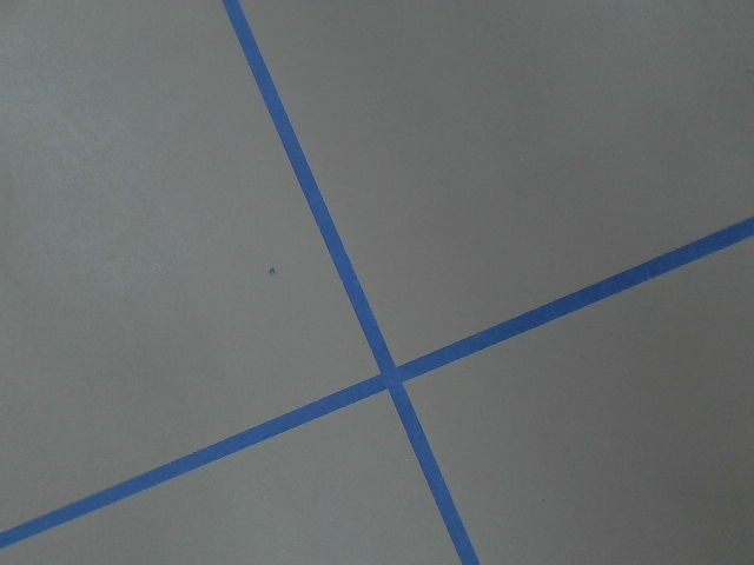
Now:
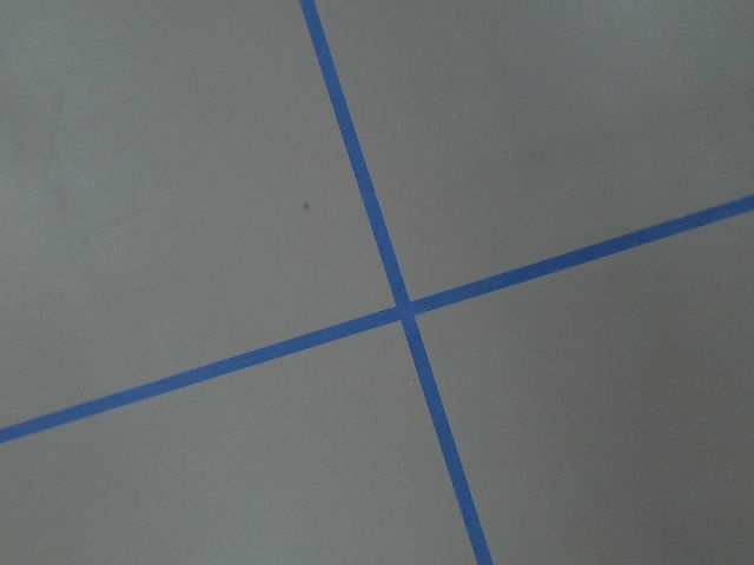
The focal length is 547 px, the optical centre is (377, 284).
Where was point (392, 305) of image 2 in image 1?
[377, 373]
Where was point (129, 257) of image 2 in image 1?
[96, 346]
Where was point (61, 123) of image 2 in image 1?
[14, 211]
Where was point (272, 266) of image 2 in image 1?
[243, 342]
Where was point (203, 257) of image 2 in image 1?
[170, 338]
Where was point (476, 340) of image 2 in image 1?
[475, 404]
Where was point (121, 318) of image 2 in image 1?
[96, 411]
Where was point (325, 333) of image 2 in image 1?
[307, 410]
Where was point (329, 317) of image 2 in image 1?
[309, 392]
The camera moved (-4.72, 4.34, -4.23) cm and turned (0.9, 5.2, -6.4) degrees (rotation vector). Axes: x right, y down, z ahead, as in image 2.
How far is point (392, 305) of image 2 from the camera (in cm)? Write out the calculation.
Match in image 1: (377, 373)
Lens distortion: small
With the camera's turn undone = (377, 373) rotated by (-0.9, -5.2, 6.4) degrees = (317, 379)
Parallax in x = 317 − 392 = -75 px
Pixels from centre = 317 − 377 = -60 px
Depth = (focal length × move right − pixels from centre × move ahead) ÷ parallax = (547 × (-4.72) − (-60) × (-4.23)) ÷ (-75) = (-2581.84 − 253.8) ÷ (-75) = -2835.64 ÷ (-75) = 37.8 cm
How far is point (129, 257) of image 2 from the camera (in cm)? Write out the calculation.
Match in image 1: (96, 346)
Lens distortion: small
With the camera's turn undone = (96, 346) rotated by (-0.9, -5.2, 6.4) degrees = (24, 322)
Parallax in x = 24 − 129 = -105 px
Pixels from centre = 24 − 377 = -353 px
Depth = (focal length × move right − pixels from centre × move ahead) ÷ parallax = (547 × (-4.72) − (-353) × (-4.23)) ÷ (-105) = (-2581.84 − 1493.19) ÷ (-105) = -4075.03 ÷ (-105) = 38.8 cm
